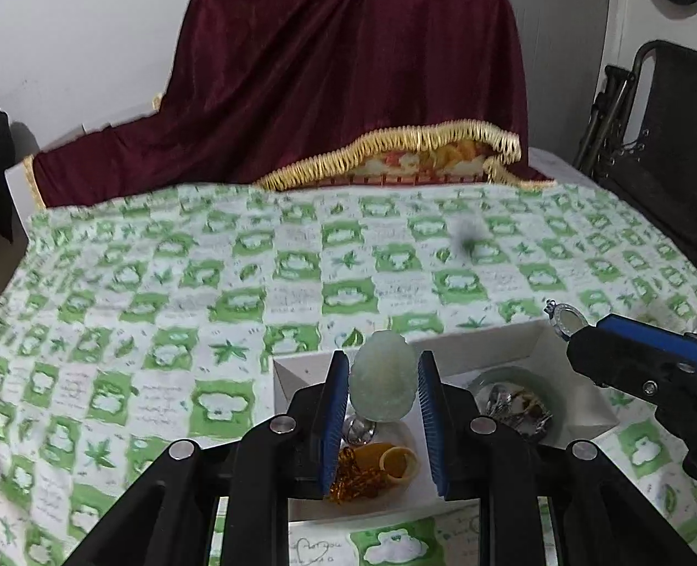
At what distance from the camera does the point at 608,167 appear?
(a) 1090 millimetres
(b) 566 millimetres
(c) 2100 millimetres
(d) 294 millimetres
b
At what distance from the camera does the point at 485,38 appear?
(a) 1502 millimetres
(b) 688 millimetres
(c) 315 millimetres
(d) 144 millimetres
c
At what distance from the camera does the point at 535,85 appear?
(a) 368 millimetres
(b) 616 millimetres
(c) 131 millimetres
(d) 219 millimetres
b
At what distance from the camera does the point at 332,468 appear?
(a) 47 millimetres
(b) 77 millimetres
b
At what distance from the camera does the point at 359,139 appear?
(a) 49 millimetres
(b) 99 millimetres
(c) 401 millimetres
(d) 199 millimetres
c
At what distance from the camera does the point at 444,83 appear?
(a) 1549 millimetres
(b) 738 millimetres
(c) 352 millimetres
c
